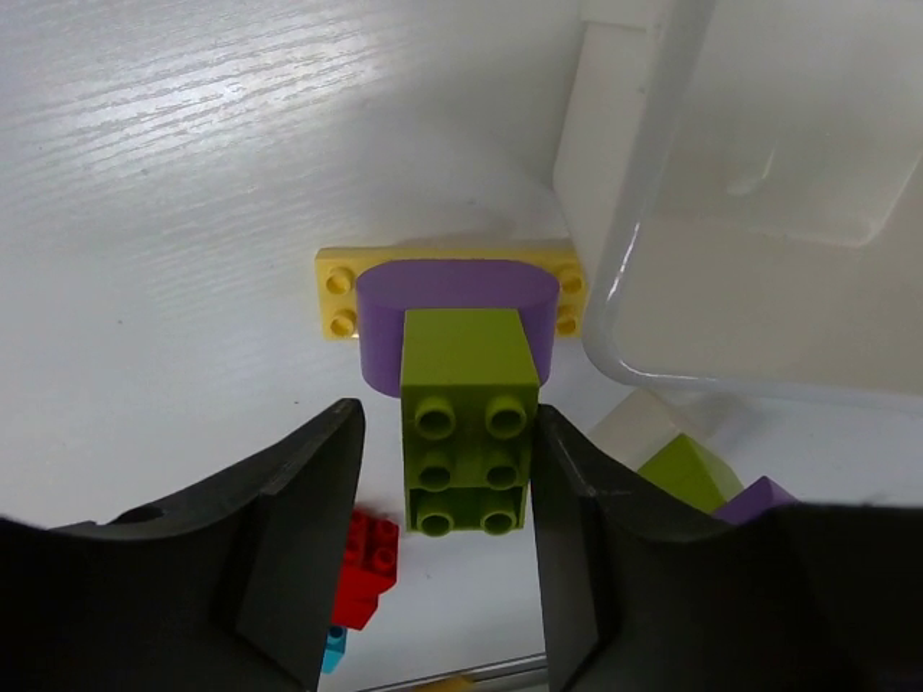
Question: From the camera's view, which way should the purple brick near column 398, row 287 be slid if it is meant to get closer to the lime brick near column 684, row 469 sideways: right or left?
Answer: Right

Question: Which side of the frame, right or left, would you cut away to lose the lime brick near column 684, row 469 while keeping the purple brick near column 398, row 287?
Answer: Right

